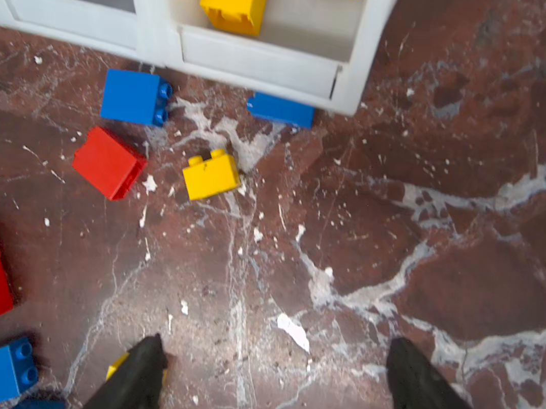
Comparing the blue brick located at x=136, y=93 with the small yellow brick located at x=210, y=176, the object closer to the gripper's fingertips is the small yellow brick.
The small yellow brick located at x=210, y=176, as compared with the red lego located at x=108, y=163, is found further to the right in the image.
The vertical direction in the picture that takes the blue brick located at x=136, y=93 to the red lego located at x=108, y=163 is down.
